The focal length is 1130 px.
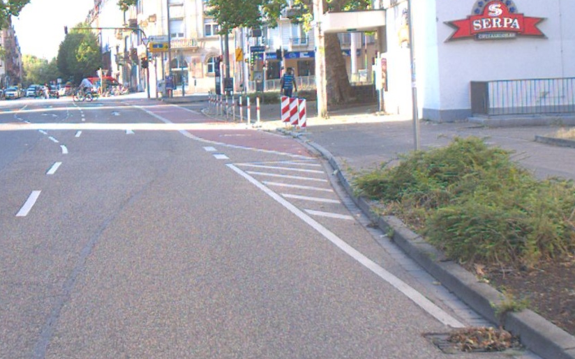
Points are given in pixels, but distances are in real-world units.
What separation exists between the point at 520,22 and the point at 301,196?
17.5 meters

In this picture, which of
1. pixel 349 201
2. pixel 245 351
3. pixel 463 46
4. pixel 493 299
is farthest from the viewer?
pixel 463 46

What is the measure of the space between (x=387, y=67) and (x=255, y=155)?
17.4m

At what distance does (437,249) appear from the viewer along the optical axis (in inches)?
394

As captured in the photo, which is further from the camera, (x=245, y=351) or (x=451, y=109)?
(x=451, y=109)

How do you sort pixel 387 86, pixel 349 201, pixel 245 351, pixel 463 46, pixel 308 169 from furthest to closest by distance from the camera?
pixel 387 86, pixel 463 46, pixel 308 169, pixel 349 201, pixel 245 351

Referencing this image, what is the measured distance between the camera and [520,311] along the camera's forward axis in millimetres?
7317

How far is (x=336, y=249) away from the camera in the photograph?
10584 millimetres

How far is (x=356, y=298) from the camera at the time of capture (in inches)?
326

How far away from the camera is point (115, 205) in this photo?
46.6 feet

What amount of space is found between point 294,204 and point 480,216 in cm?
544

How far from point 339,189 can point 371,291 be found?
8086mm

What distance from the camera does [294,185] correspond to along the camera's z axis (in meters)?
17.1

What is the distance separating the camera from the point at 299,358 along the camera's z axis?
21.3ft

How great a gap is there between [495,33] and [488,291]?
23.9 meters

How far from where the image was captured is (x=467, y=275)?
8.60 metres

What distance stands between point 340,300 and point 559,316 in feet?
5.37

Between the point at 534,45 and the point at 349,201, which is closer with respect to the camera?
the point at 349,201

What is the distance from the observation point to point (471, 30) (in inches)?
1227

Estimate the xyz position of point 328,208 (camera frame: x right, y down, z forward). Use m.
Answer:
(0.49, 0.33, 14.03)

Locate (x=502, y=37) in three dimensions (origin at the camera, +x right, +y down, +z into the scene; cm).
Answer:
(581, -369, 3130)

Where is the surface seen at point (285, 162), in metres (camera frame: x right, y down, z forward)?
(-0.05, -0.31, 21.79)

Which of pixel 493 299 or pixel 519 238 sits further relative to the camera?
pixel 519 238
